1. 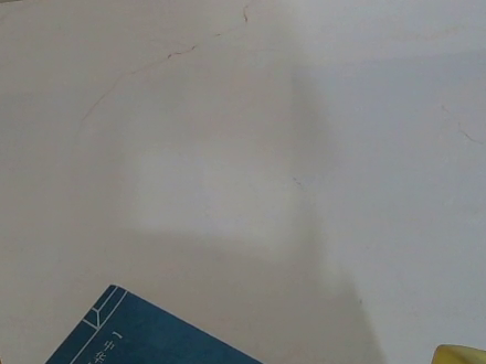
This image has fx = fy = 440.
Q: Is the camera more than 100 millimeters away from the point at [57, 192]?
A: Yes.
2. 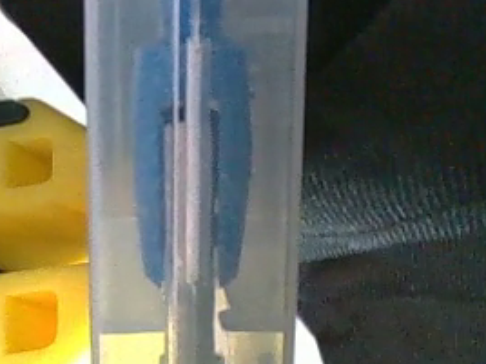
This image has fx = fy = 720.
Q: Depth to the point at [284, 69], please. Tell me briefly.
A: About 57 millimeters.
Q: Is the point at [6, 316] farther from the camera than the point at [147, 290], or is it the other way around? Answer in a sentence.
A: The point at [6, 316] is the farther one.
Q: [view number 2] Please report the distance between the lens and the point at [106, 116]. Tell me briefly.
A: Roughly 56 millimeters.
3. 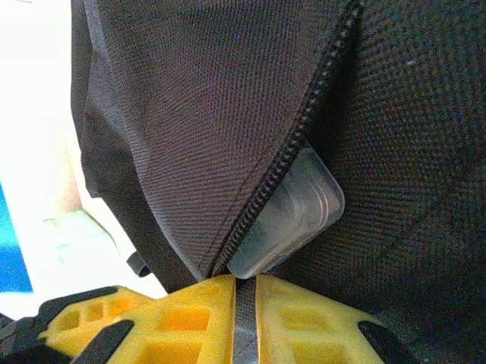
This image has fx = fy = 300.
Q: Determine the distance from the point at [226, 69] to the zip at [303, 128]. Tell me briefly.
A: Close to 30 millimeters.
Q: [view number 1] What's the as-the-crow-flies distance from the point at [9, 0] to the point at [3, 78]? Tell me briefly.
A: Approximately 174 millimeters.
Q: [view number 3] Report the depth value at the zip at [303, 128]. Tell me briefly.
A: Roughly 61 millimeters.
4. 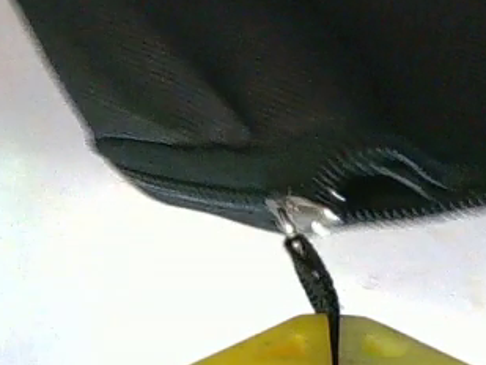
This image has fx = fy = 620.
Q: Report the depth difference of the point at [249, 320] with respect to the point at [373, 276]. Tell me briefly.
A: Around 42 millimeters, I think.
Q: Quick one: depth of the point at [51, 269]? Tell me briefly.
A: 353 millimeters, roughly.
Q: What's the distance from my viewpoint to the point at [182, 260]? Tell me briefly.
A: 289 millimeters, roughly.
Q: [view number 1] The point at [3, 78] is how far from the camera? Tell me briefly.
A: 301 millimeters from the camera.
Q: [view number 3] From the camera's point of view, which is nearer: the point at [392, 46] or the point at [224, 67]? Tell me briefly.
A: The point at [392, 46], I think.
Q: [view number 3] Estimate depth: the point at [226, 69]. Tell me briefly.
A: 78 millimeters.
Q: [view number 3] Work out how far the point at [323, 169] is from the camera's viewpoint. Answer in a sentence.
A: Its depth is about 73 millimeters.
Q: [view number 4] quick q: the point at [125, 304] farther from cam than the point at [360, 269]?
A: Yes.
